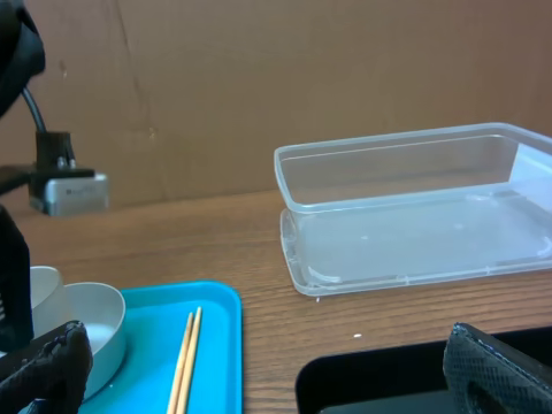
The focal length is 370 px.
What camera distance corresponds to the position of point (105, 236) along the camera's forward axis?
0.547 m

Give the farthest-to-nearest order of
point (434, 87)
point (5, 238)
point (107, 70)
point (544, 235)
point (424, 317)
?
1. point (434, 87)
2. point (107, 70)
3. point (544, 235)
4. point (424, 317)
5. point (5, 238)

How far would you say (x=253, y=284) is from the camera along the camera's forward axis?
0.416 meters

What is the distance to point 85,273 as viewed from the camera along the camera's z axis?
0.466m

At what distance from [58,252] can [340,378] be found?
0.438 m

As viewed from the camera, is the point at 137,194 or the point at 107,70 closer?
the point at 107,70

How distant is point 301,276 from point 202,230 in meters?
0.187

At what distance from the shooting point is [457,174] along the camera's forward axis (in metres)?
0.530

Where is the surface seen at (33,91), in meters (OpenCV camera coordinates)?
(-0.362, -0.173, 0.543)

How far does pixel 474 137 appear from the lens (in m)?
0.509

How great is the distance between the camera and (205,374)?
30.9 centimetres

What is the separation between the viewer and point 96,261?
48.6 centimetres

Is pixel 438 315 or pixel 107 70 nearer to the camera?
pixel 438 315

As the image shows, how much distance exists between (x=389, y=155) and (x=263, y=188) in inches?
8.83

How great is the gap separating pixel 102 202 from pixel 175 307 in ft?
0.544

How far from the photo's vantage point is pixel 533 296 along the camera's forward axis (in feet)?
1.192

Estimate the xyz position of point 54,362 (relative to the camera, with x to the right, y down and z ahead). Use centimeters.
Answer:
(-4.8, 3.4, 7.8)

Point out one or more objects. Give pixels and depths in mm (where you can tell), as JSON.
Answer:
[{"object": "black tray", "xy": [384, 385], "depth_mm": 271}, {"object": "clear plastic tub", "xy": [442, 207]}]
